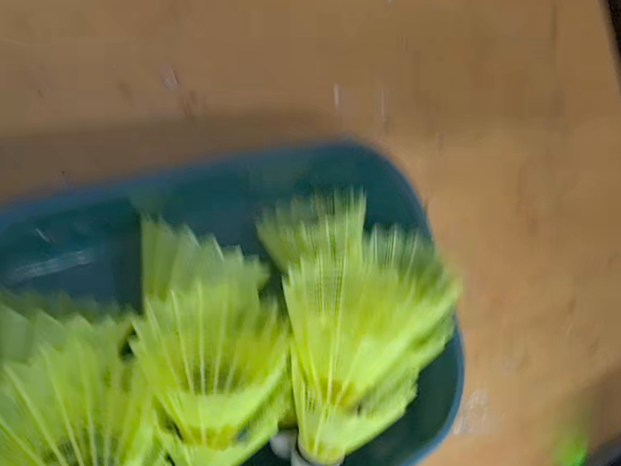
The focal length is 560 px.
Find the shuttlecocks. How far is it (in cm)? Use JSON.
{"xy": [209, 349], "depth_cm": 25.3}
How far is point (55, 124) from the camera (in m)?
0.28
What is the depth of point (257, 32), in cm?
36.4
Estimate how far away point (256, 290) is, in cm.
26.9
